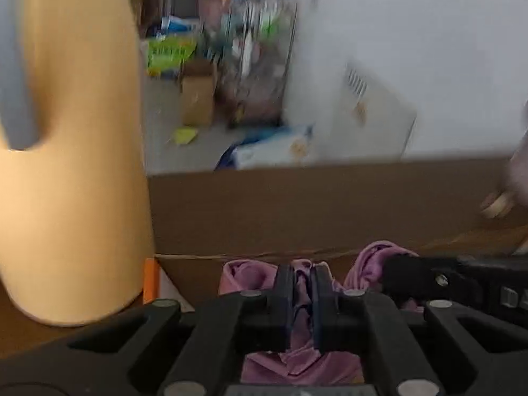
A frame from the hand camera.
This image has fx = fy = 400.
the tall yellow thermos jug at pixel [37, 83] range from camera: 0.152 meters.
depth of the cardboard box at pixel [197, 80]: 1.879 meters.
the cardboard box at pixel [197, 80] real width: 0.170 meters.
